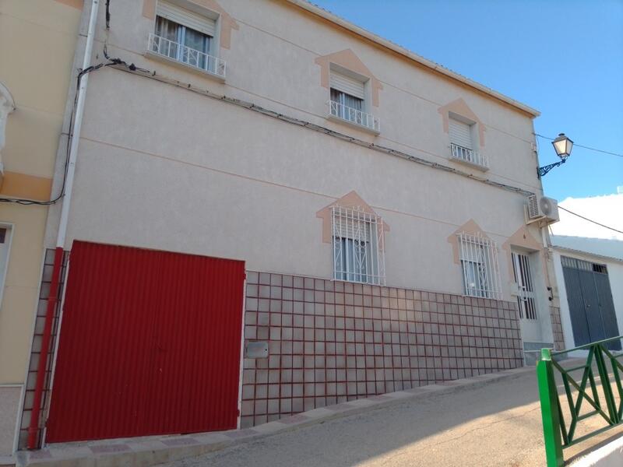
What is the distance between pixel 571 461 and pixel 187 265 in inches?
177

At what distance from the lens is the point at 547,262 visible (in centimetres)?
1038

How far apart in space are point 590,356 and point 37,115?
21.3ft

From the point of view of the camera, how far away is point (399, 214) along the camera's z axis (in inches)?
325

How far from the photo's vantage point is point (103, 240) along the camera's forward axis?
5.48m

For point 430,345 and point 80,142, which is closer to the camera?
point 80,142

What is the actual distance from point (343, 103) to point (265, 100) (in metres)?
1.74

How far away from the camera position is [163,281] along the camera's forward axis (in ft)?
18.8

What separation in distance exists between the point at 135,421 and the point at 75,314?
1358mm

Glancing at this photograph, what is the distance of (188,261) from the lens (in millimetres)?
5984

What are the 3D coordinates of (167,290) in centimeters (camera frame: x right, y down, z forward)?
(-176, 70, 573)

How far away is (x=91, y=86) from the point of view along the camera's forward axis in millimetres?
5867

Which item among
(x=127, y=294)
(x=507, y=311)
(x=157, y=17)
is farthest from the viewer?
(x=507, y=311)

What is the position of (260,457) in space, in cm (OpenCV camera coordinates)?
(-50, 221, 465)

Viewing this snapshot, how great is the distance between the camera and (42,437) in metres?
4.67

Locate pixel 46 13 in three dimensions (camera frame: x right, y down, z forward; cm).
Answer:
(-327, -271, 580)

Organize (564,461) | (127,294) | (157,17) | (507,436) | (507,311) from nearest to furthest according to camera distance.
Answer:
(564,461)
(507,436)
(127,294)
(157,17)
(507,311)

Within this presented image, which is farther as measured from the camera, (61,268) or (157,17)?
(157,17)

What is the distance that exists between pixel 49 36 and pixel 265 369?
16.2ft

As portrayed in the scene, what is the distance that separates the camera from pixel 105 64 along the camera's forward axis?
233 inches

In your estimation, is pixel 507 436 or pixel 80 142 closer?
pixel 507 436

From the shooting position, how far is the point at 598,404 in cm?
464

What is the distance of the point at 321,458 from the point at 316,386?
201 cm
